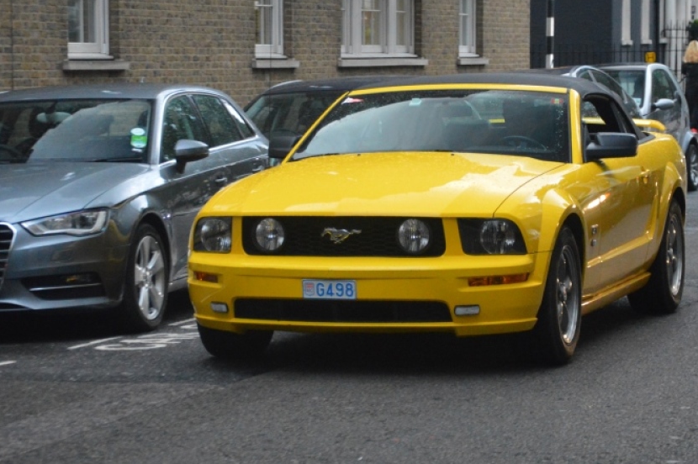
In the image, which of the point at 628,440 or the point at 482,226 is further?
the point at 482,226

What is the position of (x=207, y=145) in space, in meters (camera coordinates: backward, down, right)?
(-11.30, -0.56, -0.91)

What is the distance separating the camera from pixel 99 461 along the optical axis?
6.39m

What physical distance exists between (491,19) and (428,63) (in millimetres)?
2870

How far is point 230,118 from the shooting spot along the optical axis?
491 inches

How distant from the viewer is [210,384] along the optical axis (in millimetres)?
8046

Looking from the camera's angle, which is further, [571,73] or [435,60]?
[435,60]

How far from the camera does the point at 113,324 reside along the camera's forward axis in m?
10.3

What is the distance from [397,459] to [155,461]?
876 mm

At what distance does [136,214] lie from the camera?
1002 centimetres

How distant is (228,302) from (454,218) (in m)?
1.16

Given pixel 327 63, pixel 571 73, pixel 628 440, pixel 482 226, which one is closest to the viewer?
pixel 628 440

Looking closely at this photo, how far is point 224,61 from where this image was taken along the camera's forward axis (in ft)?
72.1

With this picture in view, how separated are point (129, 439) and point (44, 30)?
39.9 ft

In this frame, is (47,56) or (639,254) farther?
(47,56)

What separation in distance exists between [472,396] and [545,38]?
115ft

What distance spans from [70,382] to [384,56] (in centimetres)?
1862

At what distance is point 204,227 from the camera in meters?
8.38

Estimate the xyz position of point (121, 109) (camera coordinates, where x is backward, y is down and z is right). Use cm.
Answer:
(-1106, -77, -144)

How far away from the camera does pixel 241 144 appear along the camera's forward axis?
12.3m

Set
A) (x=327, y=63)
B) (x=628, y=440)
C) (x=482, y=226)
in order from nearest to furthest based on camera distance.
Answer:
(x=628, y=440), (x=482, y=226), (x=327, y=63)

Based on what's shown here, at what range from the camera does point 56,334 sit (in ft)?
33.4

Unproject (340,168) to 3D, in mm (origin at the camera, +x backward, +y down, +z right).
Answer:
(-8810, -319, -44)
